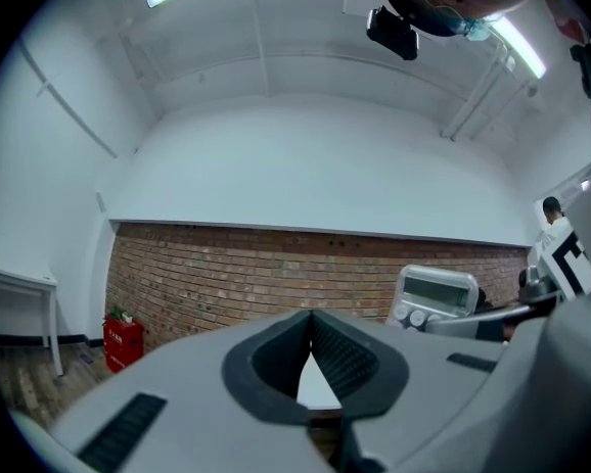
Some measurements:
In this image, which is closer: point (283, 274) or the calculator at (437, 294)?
calculator at (437, 294)
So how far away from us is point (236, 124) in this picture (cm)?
127.6
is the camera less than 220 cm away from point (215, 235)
yes
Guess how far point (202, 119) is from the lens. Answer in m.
1.372
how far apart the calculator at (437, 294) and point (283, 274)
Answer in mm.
917
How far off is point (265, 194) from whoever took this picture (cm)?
101.2
